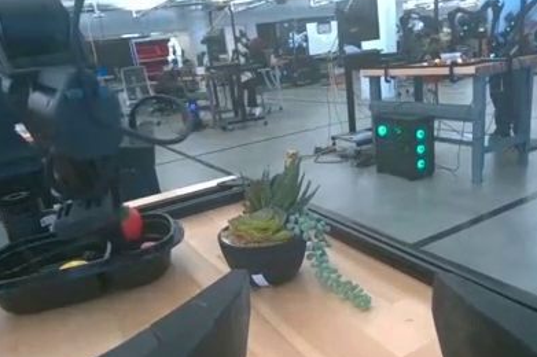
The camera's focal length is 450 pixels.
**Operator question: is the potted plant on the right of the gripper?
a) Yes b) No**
b) No

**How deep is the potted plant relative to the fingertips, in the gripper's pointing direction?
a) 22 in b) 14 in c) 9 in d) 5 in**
b) 14 in

